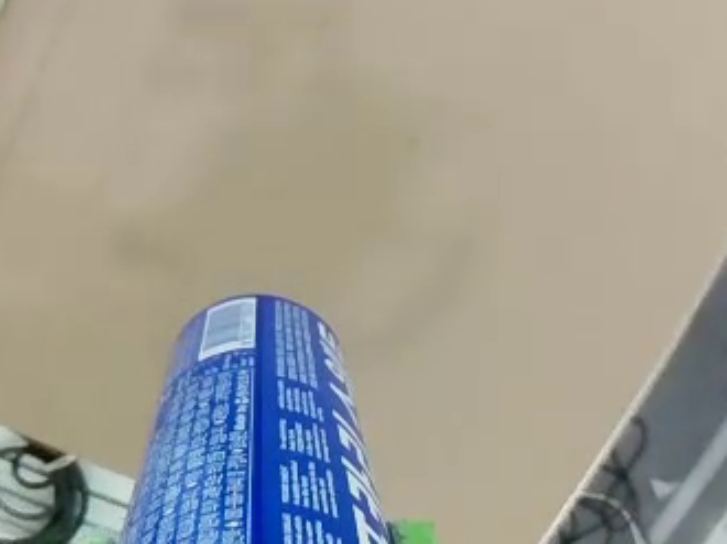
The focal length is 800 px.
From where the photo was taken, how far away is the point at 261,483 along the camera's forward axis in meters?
0.120

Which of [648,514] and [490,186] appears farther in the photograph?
[648,514]

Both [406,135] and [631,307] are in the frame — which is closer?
[406,135]

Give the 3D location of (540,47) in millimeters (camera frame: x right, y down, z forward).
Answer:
(106, -135, 458)

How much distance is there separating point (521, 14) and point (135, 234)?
0.845ft

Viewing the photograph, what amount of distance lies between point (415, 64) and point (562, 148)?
0.343 feet

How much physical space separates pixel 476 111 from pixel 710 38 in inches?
6.73

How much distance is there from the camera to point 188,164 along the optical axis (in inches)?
17.26

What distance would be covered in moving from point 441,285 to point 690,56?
0.222m

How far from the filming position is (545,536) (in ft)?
1.792

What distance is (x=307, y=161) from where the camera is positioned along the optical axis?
0.451 m

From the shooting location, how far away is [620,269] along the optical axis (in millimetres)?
503

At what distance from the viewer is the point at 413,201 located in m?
0.468

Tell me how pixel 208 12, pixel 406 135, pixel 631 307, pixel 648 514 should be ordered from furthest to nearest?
1. pixel 648 514
2. pixel 631 307
3. pixel 406 135
4. pixel 208 12

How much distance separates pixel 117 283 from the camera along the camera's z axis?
0.448 metres

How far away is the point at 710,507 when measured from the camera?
5.395 ft

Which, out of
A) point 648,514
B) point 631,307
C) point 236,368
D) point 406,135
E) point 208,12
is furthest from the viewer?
point 648,514

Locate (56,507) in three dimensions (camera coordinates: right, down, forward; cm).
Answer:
(-26.0, 19.6, 62.0)

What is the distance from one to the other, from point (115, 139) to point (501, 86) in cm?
22.3

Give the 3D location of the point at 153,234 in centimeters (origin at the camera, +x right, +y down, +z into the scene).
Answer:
(-11.9, -2.3, 44.5)

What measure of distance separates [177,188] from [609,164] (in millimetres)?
262

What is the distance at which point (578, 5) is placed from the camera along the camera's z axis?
45.6cm
